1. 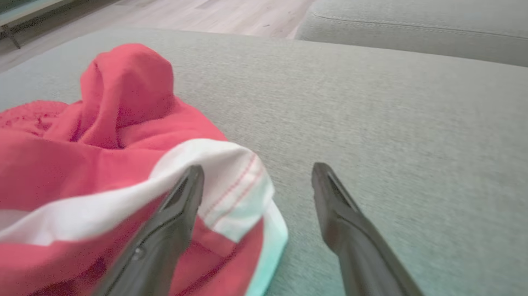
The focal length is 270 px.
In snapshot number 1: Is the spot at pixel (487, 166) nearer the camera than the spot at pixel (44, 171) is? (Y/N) N
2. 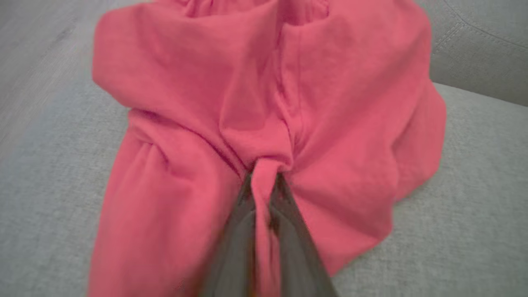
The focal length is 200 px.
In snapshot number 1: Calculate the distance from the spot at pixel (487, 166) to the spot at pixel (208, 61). 25.4cm or so.
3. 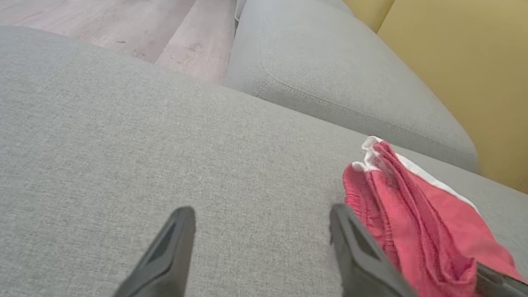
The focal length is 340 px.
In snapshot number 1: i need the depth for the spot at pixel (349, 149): 17.3cm or so.
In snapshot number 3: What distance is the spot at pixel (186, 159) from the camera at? It's about 27.8cm away.
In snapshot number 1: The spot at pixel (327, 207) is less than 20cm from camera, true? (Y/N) Y
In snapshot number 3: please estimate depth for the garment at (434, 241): Roughly 21.6cm.
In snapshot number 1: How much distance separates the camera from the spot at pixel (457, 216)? I'd say 13.5cm.
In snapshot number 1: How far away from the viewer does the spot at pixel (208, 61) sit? I'd estimate 29.2cm.
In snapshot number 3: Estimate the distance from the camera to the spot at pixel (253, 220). Close to 24.8cm.
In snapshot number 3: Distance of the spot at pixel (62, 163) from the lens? Roughly 23.1cm.
